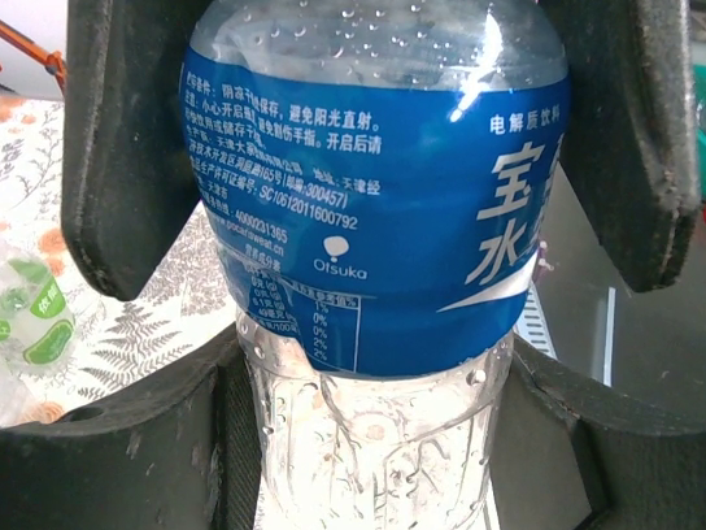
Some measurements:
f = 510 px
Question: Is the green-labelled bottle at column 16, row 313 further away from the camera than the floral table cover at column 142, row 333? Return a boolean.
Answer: False

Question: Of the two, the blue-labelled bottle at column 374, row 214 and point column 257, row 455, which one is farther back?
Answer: point column 257, row 455

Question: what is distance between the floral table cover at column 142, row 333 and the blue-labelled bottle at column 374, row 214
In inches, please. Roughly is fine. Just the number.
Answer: 20

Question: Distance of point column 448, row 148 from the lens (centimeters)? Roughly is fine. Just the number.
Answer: 6

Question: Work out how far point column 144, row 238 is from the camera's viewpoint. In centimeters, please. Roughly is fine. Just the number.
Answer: 7

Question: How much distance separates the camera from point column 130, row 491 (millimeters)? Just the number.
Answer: 63

